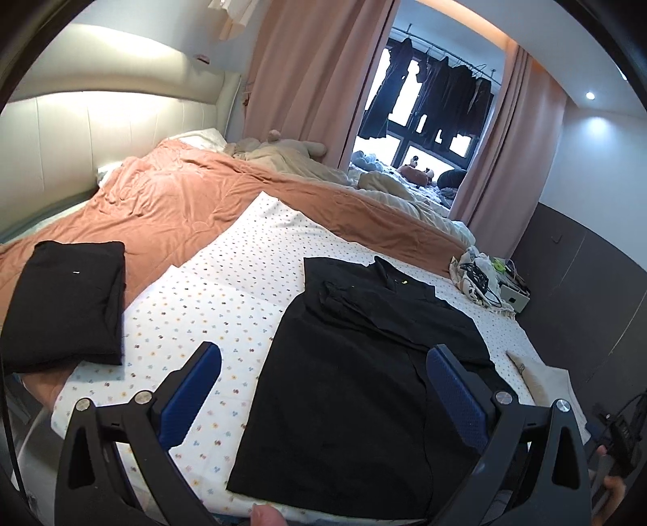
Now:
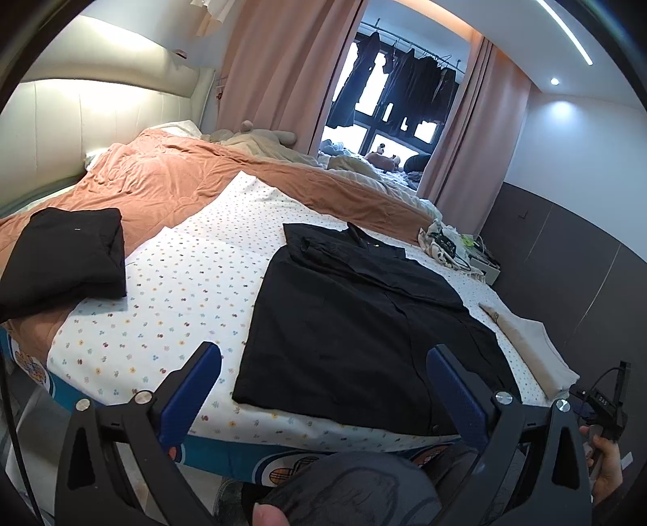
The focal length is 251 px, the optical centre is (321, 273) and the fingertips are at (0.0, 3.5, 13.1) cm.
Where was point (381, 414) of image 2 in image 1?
[379, 506]
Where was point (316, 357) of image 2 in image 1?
[319, 447]
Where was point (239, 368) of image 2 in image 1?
[236, 458]
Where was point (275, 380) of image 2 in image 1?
[271, 475]
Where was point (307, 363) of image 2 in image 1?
[308, 456]
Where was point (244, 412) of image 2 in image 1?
[237, 501]
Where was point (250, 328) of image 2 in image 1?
[251, 408]
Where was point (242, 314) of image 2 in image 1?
[244, 389]
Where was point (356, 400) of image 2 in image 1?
[355, 494]
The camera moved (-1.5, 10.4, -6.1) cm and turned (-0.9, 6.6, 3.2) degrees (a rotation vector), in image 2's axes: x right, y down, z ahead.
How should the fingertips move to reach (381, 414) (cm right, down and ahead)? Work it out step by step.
Match in image 1: (379, 506)
Lens distortion: too large to triangulate
Depth by eye ≈ 27.9 cm
Right of the camera ≈ 7.8 cm
Down from the camera ≈ 18.0 cm
From the fingertips = (right, down, depth) - fingertips = (7.8, 18.0, 27.9) - (0.0, 3.5, 13.1) = (7.8, 14.5, 14.8) cm
Between the fingers? no
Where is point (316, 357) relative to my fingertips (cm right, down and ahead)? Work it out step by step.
Match in image 1: (319, 447)
Lens distortion: too large to triangulate
Depth by eye ≈ 32.3 cm
Right of the camera ≈ -0.6 cm
Down from the camera ≈ 11.2 cm
From the fingertips = (right, down, depth) - fingertips = (-0.6, 11.2, 32.3) - (0.0, 3.5, 13.1) = (-0.6, 7.7, 19.2) cm
Between the fingers? no
